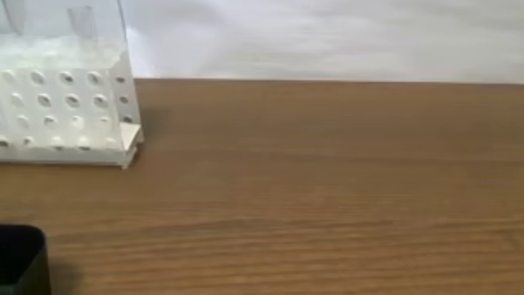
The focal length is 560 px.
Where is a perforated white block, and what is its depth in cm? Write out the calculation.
Position in the image: (17, 108)
Edge pixels: (7, 161), (9, 50)
Span in the image = sqrt((9 - 7)^2 + (161 - 50)^2) = 111 px
Physical span ≈ 9.3 cm
Distance from the camera = focal length * physical span / span in the image = 560 * 9.3 / 111 = 46.9 cm
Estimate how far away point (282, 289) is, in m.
0.352
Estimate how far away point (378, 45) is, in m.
0.607
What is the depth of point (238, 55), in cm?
61.1
